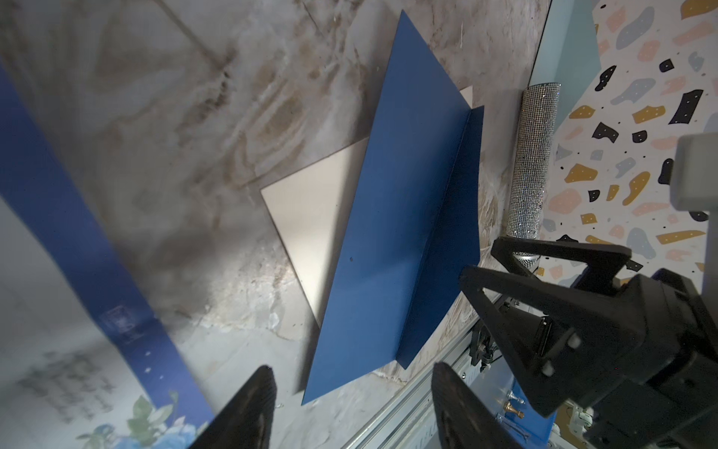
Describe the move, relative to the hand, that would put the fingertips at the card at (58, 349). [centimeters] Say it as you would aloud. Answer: ten centimetres left; two centimetres up; zero centimetres back
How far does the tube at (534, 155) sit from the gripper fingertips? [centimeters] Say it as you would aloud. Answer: thirty-six centimetres
